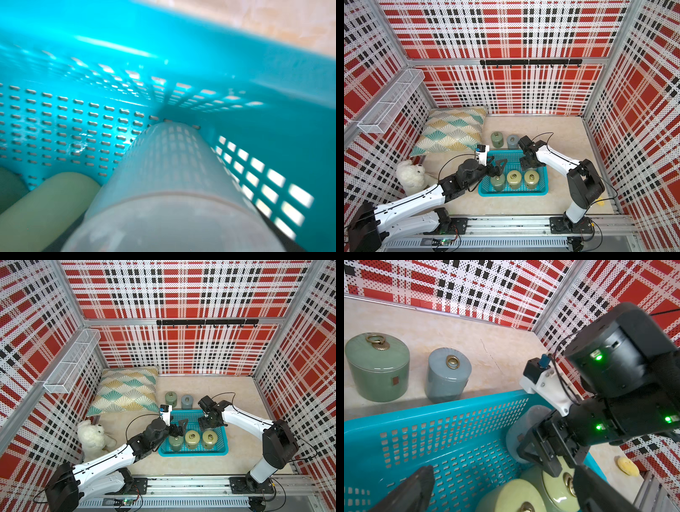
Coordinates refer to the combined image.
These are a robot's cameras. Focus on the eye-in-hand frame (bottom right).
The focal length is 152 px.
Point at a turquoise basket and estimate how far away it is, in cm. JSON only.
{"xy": [361, 422], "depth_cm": 15.7}
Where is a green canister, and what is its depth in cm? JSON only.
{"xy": [378, 366], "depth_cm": 22.4}
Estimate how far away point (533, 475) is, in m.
0.260
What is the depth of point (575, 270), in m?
0.663
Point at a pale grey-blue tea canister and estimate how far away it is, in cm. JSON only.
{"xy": [518, 427], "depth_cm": 28.6}
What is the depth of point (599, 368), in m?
0.132
